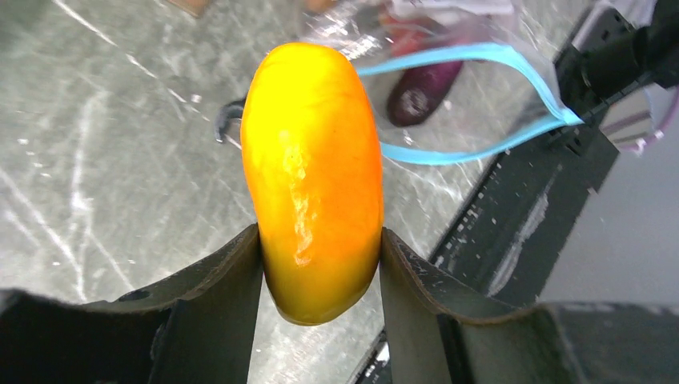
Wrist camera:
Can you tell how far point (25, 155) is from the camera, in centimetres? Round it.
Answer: approximately 26 cm
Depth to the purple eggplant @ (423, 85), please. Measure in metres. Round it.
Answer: approximately 0.30 m
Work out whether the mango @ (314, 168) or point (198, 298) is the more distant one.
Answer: the mango @ (314, 168)
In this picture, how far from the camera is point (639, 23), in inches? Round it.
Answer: approximately 18 in
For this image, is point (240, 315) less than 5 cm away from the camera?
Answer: no
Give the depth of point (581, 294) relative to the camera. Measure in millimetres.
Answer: approximately 372 mm
